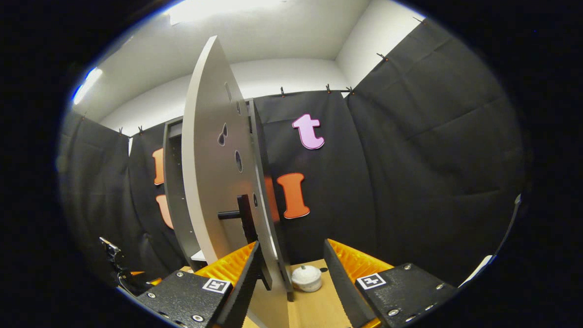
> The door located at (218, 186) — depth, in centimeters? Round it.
17 centimeters
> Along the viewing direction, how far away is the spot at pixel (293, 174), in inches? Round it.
34 inches
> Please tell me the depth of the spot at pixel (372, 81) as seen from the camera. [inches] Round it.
31 inches
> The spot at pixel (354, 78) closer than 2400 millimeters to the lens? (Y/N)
Y
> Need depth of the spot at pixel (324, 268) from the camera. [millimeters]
646 millimeters
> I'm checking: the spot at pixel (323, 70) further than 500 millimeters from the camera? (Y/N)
Y
